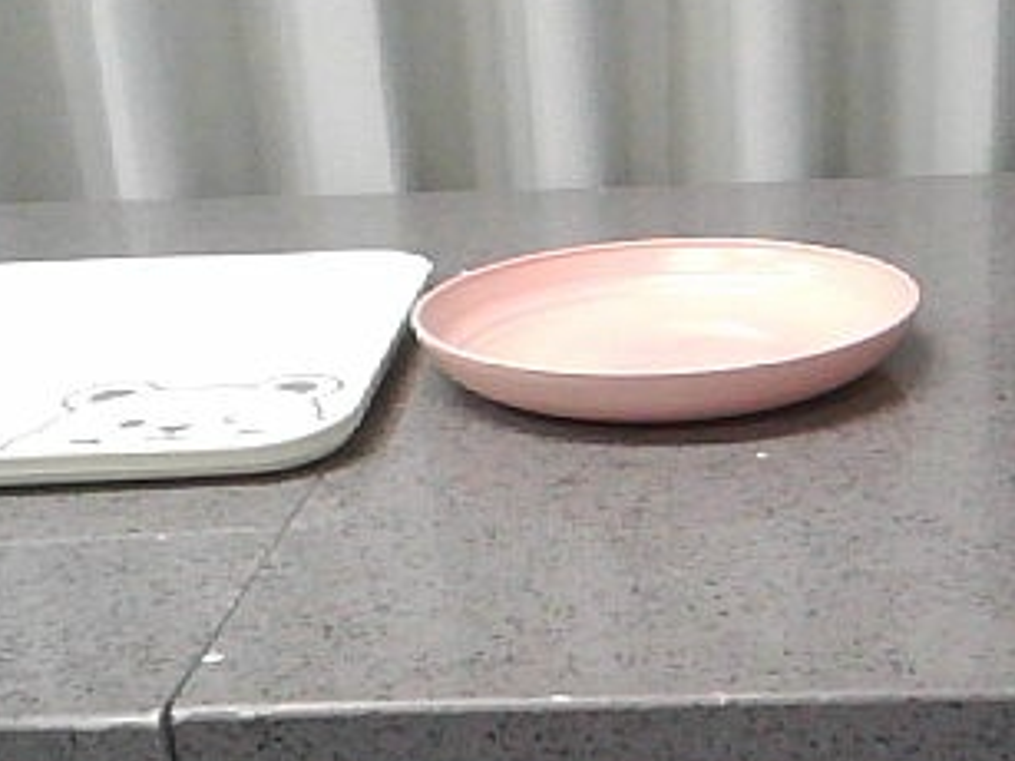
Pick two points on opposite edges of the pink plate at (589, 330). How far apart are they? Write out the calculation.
Physical span ≈ 18.4 cm
Edges: (414, 330), (904, 330)
Span in the image = 904 - 414 = 490 px
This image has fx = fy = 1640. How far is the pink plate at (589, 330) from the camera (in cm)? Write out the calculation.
Distance = focal length × physical span / span in the image = 1640 × 18.4 / 490 = 61.6 cm
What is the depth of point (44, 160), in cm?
102.8
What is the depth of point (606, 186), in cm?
100.2
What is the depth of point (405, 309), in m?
0.676
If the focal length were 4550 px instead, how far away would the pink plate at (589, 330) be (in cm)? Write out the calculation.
Distance = focal length × physical span / span in the image = 4550 × 18.4 / 490 = 170.9 cm
